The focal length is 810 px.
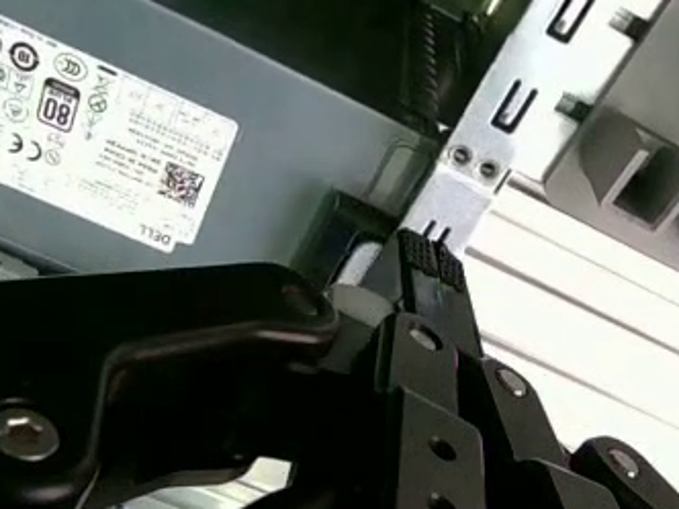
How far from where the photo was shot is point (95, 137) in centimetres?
20.7

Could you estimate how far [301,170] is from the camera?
0.678 feet

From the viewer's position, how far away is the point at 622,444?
12.2 cm

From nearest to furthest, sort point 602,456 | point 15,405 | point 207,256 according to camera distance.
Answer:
point 15,405
point 602,456
point 207,256

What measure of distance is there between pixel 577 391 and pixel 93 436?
386mm

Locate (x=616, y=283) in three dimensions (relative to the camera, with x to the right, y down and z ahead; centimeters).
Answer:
(13.6, 1.4, 39.3)

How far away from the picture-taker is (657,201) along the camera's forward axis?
33.1 cm

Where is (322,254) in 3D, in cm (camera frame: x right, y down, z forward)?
(-0.4, 0.0, 20.7)

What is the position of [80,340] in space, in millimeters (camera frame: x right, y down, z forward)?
(-28, 9, 87)

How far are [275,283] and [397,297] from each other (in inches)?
1.37

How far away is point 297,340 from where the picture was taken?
0.11 meters

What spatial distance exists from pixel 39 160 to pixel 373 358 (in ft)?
0.43

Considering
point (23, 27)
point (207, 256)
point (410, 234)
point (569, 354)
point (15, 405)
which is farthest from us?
point (569, 354)

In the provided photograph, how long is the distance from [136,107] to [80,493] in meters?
0.15

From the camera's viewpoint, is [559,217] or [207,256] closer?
[207,256]

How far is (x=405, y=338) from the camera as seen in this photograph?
0.394 ft

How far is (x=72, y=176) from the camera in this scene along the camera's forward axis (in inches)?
8.37

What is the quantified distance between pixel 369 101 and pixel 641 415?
305 millimetres

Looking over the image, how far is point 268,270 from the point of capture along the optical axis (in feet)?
0.39

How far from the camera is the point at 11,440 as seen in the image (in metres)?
0.07

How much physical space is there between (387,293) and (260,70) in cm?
7.4

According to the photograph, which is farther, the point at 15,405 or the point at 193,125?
the point at 193,125

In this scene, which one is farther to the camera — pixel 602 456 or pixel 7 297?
pixel 602 456
